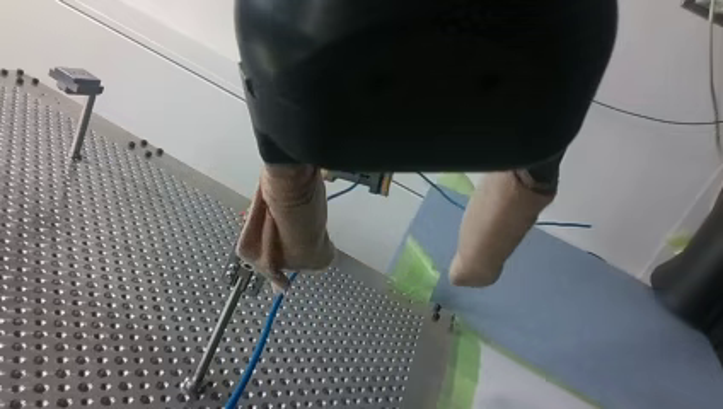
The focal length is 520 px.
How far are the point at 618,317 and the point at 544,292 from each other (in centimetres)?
15.4

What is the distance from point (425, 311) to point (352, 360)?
8.47 inches

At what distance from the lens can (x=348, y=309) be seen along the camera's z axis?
0.659 metres

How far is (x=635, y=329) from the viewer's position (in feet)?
3.242

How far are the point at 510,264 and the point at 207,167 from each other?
0.769m

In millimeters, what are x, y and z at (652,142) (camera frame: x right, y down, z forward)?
(692, -190, 1264)

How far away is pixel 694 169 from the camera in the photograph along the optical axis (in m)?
1.269

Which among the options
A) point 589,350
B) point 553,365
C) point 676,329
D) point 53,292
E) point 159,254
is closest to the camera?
point 53,292

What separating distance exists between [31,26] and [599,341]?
1444mm

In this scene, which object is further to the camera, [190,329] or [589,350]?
[589,350]

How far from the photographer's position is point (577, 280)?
107.5cm

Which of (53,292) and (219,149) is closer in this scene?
(53,292)

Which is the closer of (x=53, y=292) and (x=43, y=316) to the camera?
(x=43, y=316)

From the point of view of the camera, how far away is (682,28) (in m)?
1.179

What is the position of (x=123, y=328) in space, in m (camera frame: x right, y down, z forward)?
(-0.215, 0.095, 0.458)

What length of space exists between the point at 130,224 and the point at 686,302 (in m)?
1.072

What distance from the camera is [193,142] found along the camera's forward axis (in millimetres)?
1285

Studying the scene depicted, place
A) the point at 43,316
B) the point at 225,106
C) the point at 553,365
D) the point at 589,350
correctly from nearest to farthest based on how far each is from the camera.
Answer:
the point at 43,316
the point at 553,365
the point at 589,350
the point at 225,106

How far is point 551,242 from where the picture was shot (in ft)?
3.873

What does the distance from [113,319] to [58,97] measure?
0.538 m

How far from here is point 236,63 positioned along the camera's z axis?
1.436m

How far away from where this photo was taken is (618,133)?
4.159 feet

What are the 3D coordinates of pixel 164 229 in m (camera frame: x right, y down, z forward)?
(-0.247, 0.011, 0.632)
